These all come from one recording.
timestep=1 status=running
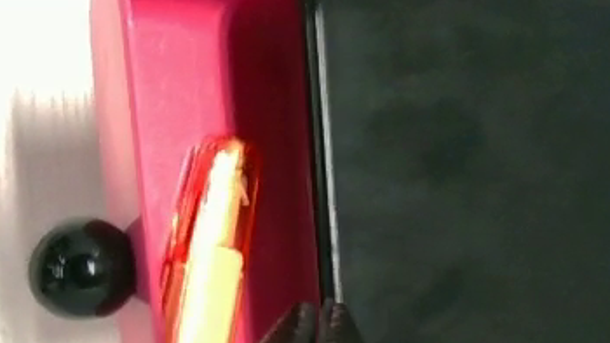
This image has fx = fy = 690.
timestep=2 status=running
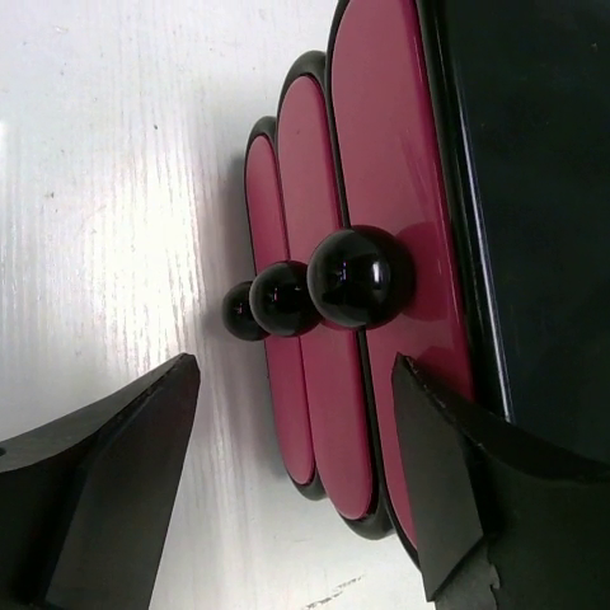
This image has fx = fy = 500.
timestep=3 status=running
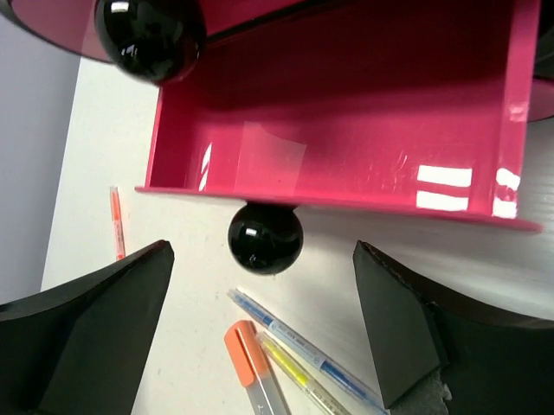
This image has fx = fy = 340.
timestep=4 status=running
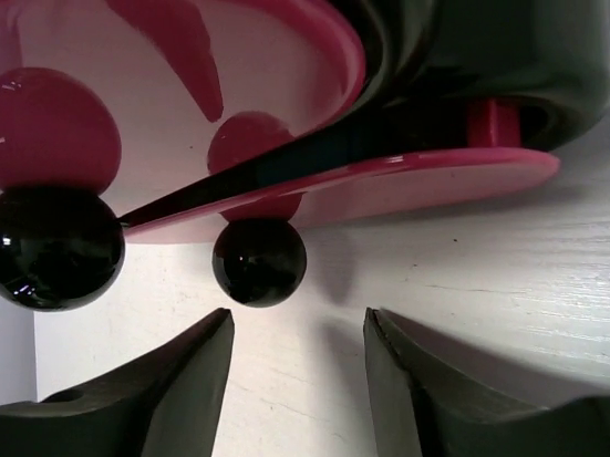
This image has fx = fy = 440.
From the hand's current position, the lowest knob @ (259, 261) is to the left.
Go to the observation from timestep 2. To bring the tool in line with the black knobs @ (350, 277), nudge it right.
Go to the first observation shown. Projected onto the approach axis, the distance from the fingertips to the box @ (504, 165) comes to 8.6 cm.
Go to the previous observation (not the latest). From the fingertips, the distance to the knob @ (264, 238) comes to 2.2 cm.
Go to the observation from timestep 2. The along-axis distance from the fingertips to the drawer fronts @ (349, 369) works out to 1.7 cm.
